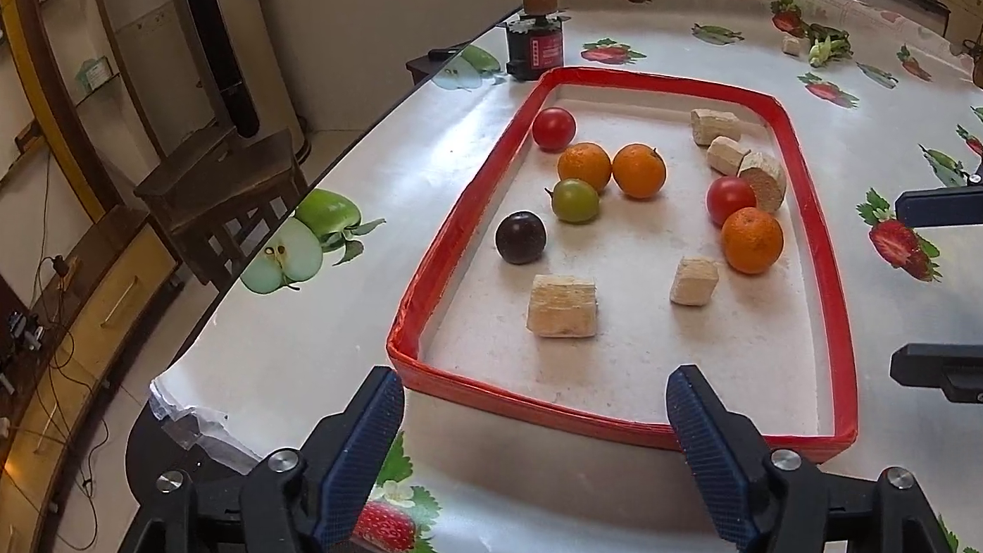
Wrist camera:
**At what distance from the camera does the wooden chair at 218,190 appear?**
91.3 cm

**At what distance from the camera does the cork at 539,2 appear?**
36.8 cm

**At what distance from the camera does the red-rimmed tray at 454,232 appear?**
22.9 cm

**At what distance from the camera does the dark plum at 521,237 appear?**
23.0 cm

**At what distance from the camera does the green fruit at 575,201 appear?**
25.0 cm

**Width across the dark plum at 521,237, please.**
2.8 cm

